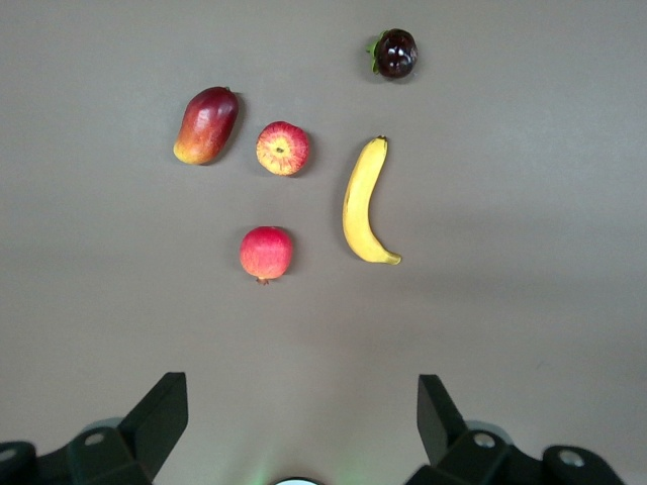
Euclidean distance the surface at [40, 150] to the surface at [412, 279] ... 62 centimetres.
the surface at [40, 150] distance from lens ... 61 centimetres.
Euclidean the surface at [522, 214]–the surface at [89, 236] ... 69 centimetres.
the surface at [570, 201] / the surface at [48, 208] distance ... 82 centimetres.
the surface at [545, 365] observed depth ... 64 centimetres.
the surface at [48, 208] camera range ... 63 centimetres.
